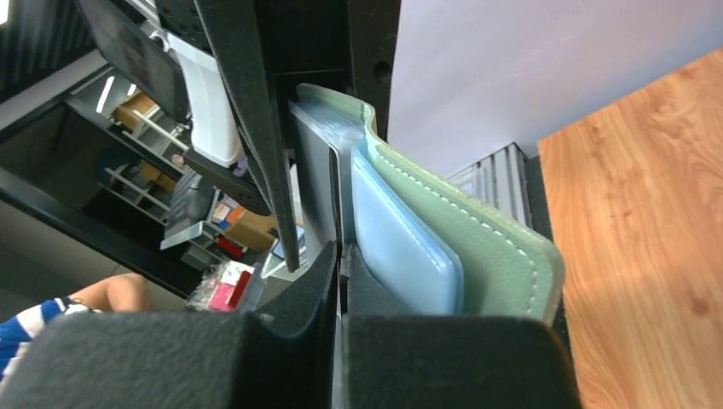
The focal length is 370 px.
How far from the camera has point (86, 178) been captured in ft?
13.141

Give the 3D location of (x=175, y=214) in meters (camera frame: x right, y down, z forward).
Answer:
(-0.381, 0.025, 0.761)

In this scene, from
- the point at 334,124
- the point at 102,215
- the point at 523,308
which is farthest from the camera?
the point at 102,215

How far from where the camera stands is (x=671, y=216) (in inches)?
15.31

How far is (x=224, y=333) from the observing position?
33mm

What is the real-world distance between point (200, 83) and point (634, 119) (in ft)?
1.806

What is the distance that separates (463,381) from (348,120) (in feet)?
0.357

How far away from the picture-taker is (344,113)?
0.136 metres

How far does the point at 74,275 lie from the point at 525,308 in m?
4.657

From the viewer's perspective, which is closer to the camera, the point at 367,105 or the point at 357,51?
the point at 367,105

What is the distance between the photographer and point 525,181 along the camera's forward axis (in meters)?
0.612

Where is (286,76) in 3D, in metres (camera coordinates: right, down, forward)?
(-0.031, -0.056, 0.162)

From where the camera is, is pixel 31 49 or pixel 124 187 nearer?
pixel 31 49

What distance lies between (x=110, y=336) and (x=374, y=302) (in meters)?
0.059

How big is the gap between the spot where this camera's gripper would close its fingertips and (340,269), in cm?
3.6

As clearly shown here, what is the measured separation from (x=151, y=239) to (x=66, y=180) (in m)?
1.032

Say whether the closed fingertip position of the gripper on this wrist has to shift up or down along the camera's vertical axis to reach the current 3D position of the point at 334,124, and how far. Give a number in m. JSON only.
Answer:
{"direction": "up", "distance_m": 0.046}

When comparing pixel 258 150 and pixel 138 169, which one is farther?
pixel 138 169

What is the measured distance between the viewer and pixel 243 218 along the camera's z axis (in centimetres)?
409.8

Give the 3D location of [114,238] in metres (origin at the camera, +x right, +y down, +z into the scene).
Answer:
(-2.503, 0.369, 3.740)

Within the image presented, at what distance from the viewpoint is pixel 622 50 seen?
52.3 centimetres

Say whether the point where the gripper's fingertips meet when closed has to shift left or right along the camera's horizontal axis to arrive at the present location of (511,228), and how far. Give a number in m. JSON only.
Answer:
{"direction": "right", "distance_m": 0.037}

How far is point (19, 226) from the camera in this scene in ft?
11.126

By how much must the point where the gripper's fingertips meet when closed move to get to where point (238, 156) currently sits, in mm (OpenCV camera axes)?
(-128, -71, 260)

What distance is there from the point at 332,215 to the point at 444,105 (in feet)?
1.862

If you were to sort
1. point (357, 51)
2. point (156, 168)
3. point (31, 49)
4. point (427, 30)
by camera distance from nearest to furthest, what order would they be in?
point (357, 51), point (427, 30), point (31, 49), point (156, 168)

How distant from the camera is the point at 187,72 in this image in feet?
1.018
